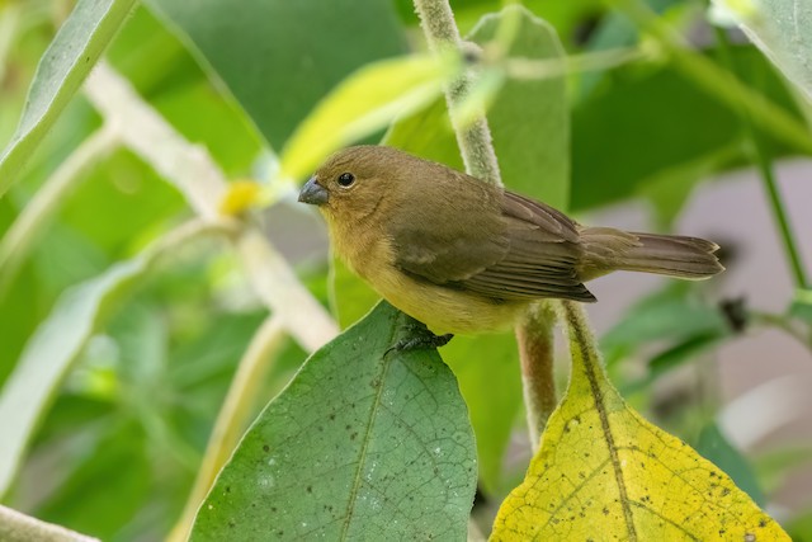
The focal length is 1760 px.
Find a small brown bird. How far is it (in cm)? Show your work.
Location: (475, 241)
Edge pixels: (300, 199), (718, 272)
Size in pixels = √((718 - 300)² + (272 - 199)²) = 424 px
Actual size ≈ 10.5 cm
Depth = focal length × actual size / size in pixels = 1760 × 10.5 / 424 = 43.6 cm
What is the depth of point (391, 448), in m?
0.371
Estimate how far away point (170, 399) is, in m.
0.607
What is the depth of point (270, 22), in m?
0.465
